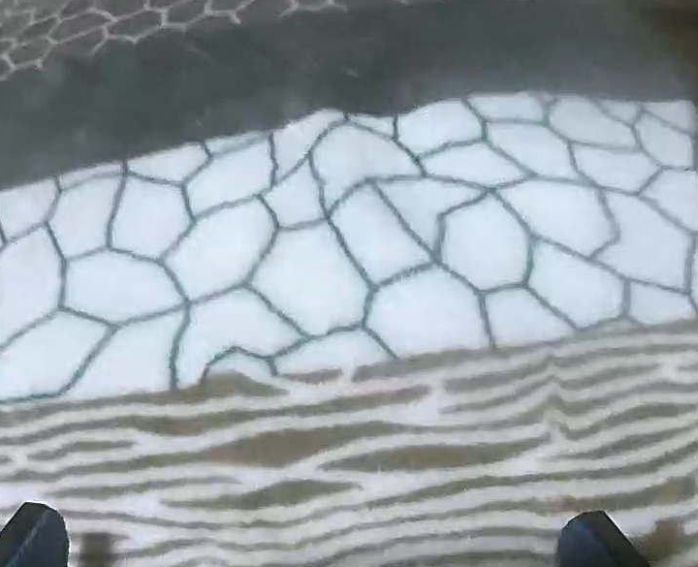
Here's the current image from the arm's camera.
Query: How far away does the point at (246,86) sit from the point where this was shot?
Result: approx. 21.9cm
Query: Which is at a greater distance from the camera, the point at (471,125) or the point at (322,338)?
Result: the point at (471,125)
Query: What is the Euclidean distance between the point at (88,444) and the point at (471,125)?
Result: approx. 15.2cm
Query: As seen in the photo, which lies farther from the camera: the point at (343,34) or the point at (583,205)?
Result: the point at (343,34)
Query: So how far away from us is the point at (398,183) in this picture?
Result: approx. 17.8cm
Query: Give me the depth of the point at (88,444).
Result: approx. 13.2cm
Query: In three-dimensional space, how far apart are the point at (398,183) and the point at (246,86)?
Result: approx. 8.1cm
